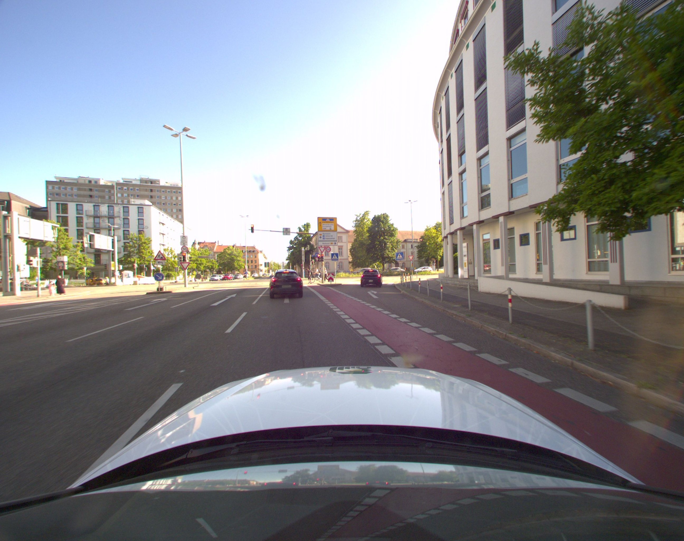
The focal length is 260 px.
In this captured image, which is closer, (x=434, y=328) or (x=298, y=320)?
(x=434, y=328)

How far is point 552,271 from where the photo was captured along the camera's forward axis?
41.5 ft

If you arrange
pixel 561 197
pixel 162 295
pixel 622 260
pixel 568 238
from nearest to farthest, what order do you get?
pixel 561 197, pixel 622 260, pixel 568 238, pixel 162 295

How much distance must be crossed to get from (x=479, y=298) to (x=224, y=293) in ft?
50.3

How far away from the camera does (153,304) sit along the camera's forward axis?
1189 centimetres

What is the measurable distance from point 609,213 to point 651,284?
183 inches

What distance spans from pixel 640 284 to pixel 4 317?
74.2 feet

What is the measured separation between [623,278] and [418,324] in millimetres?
8281

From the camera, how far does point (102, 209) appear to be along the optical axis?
58544mm

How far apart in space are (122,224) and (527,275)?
78.1 m

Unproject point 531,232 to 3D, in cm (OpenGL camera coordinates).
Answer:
(989, 192, -1369)

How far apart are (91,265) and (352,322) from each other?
226ft

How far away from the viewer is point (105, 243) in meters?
35.0

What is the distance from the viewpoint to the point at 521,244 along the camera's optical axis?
47.3 ft

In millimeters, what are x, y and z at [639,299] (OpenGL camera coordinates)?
(9494, -963, -8310)

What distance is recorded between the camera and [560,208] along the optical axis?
6321mm

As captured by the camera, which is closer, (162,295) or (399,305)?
(399,305)

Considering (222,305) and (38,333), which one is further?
(222,305)

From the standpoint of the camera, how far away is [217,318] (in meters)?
8.21

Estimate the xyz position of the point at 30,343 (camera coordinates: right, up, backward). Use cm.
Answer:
(-690, -160, -559)

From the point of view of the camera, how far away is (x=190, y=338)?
5744 millimetres

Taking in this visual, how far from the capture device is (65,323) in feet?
25.9

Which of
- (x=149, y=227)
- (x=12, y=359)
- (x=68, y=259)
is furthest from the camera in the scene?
(x=149, y=227)
